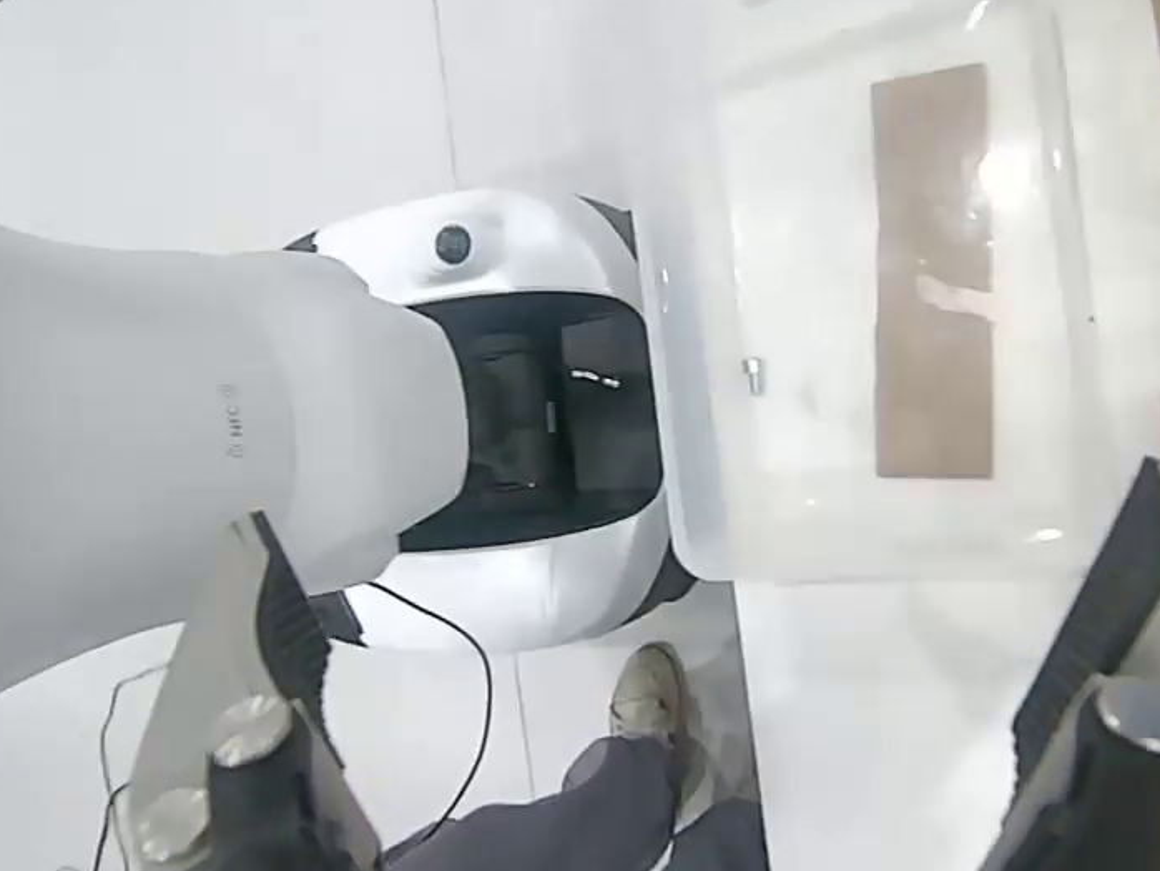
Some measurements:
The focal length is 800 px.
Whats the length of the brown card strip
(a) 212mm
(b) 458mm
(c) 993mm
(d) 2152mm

a

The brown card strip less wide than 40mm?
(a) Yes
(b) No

b

